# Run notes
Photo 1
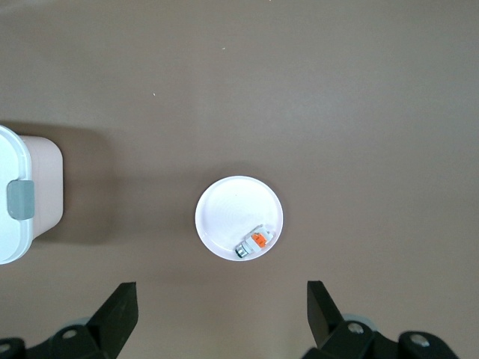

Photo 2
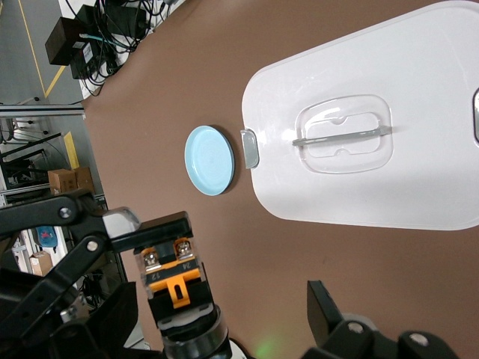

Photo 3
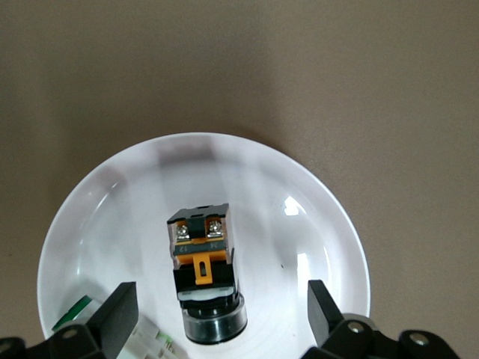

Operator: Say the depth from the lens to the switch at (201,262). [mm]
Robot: approx. 139 millimeters
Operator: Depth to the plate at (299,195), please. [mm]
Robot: approx. 162 millimeters
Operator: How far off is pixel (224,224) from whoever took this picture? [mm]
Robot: approx. 140 millimeters
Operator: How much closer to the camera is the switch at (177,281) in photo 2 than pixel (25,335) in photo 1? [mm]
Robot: 562 millimeters
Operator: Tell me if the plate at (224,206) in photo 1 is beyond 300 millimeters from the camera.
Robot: yes
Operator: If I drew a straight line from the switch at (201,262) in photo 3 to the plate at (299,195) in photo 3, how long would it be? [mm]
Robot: approx. 65 millimeters
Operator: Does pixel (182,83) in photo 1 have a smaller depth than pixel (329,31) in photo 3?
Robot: no
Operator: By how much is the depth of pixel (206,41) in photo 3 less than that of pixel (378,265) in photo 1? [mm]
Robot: 471 millimeters
